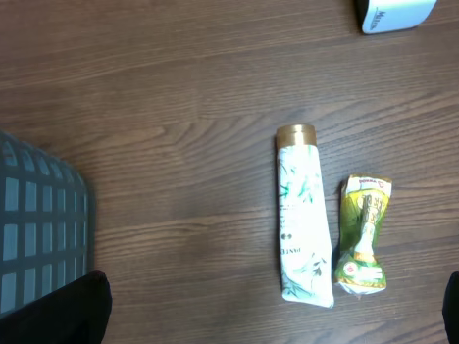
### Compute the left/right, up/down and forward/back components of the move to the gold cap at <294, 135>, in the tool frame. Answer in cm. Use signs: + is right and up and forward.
[2.8, -4.9, 28.8]

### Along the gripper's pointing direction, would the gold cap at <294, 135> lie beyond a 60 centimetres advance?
no

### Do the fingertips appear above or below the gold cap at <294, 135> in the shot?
below

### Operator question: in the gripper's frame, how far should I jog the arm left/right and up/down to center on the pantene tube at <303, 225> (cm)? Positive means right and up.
[3.7, -13.6]

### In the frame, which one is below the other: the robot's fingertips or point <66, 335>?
point <66, 335>

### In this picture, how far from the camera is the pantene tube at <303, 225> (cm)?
36.1

